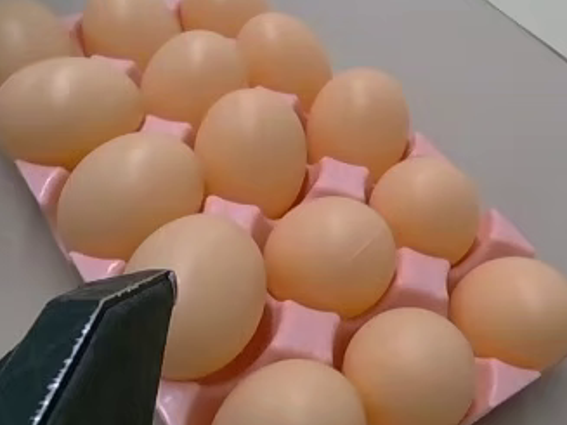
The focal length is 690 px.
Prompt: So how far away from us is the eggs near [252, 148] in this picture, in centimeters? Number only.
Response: 23.3

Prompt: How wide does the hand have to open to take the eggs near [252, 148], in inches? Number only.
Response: 1.5

